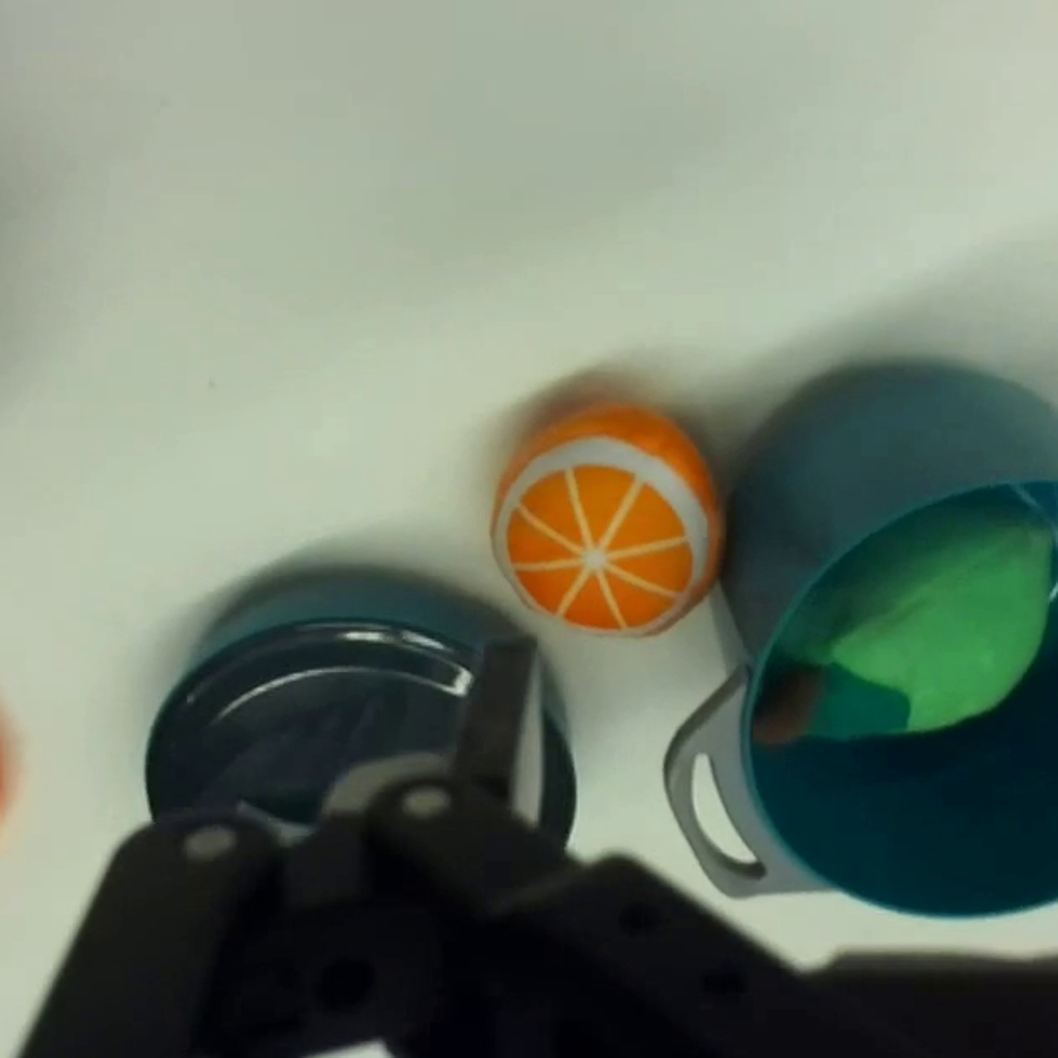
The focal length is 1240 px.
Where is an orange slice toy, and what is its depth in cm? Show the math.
Location: (605, 543)
Edges: (496, 496), (723, 538)
Size in pixels = √((723 − 496)² + (538 − 496)²) = 231 px
Physical size ≈ 5.4 cm
Distance = focal length × physical size / size in pixels = 1240 × 5.4 / 231 = 29.0 cm
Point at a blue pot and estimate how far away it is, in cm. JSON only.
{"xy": [907, 425], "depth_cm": 27.9}
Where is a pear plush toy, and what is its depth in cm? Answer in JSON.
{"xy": [957, 617], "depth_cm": 28.0}
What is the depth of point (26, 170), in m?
0.280
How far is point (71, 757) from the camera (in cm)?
35.0
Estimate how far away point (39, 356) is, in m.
0.299
